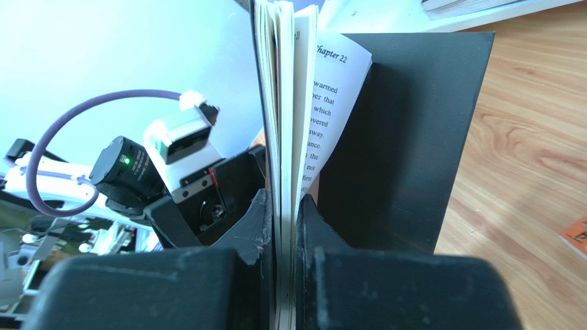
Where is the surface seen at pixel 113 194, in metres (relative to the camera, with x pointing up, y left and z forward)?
(-0.031, 0.177, 0.294)

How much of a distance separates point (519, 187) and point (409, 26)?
0.910 ft

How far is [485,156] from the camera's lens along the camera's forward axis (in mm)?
348

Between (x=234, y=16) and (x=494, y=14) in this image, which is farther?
(x=234, y=16)

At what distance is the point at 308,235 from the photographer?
89 millimetres

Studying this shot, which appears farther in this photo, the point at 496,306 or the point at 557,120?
the point at 557,120

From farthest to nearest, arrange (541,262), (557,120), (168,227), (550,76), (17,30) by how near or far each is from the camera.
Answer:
(17,30) > (550,76) > (557,120) > (541,262) > (168,227)

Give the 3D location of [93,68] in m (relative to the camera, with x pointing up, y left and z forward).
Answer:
(0.217, 0.443, 0.662)

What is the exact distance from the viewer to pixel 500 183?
1.069 ft

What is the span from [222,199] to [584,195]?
335mm

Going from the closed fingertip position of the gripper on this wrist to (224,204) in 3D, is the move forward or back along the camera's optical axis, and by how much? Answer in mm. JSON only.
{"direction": "forward", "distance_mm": 126}

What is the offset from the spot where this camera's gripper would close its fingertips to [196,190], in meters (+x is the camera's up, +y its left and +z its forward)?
(-0.006, 0.081, 0.107)

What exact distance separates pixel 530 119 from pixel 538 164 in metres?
0.056

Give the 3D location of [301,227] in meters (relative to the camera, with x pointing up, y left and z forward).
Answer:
(-0.021, -0.004, 0.096)

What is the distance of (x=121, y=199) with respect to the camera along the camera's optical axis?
30.4 centimetres

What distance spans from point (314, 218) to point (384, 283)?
0.236 feet

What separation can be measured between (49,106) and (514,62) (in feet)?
2.967

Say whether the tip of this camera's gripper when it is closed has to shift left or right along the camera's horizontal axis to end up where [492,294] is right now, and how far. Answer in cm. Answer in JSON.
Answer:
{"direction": "right", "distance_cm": 2.2}

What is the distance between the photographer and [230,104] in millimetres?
797

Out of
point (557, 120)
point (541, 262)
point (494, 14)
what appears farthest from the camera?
point (494, 14)

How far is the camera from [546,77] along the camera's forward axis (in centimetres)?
33.4

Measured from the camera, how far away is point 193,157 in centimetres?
26.3

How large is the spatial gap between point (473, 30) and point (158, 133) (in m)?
0.447

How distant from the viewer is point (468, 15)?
376 millimetres

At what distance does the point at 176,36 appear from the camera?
668mm

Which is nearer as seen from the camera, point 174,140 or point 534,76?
point 174,140

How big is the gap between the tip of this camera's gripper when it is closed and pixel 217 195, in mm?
140
